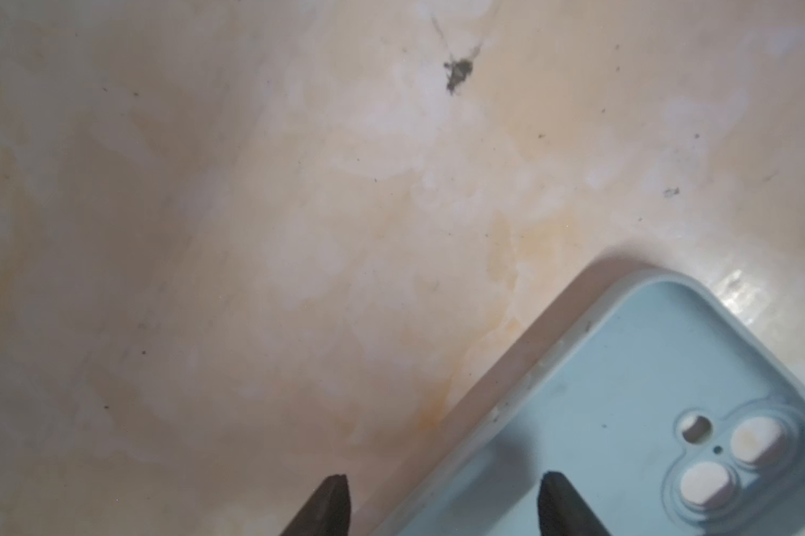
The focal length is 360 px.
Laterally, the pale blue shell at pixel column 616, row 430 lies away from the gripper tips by 5.1 cm right.
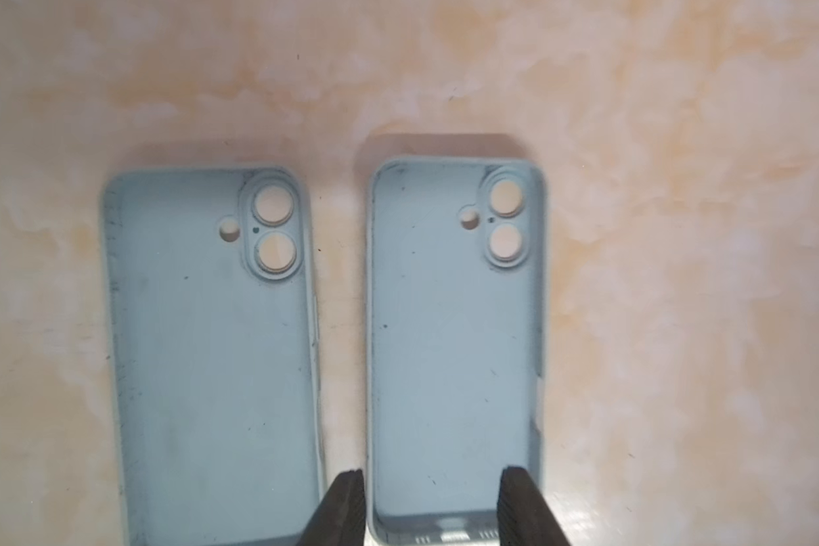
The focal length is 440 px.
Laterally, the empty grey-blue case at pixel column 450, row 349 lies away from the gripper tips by 1.1 cm right.
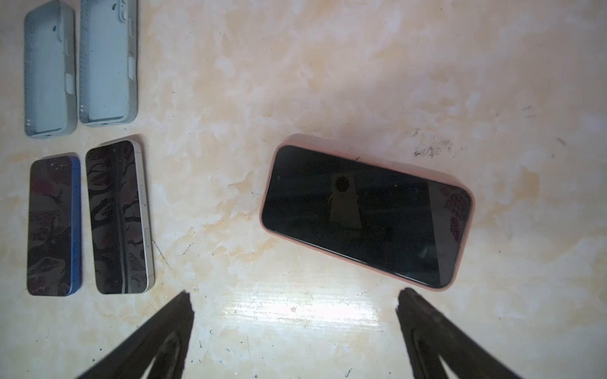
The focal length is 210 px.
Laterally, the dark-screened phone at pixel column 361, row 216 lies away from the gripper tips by 5.3 cm right.
